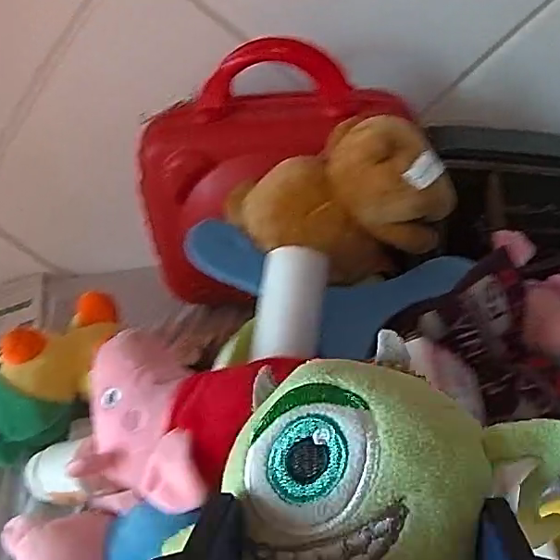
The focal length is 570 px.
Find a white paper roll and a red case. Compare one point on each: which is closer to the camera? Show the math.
White paper roll: pixel (295, 274), depth ≈ 41.9 cm
Red case: pixel (217, 140), depth ≈ 51.9 cm
Compare the depths: 41.9 < 51.9
Answer: white paper roll
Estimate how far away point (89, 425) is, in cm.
48.6
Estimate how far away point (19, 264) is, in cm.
73.0
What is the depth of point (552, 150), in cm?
60.2
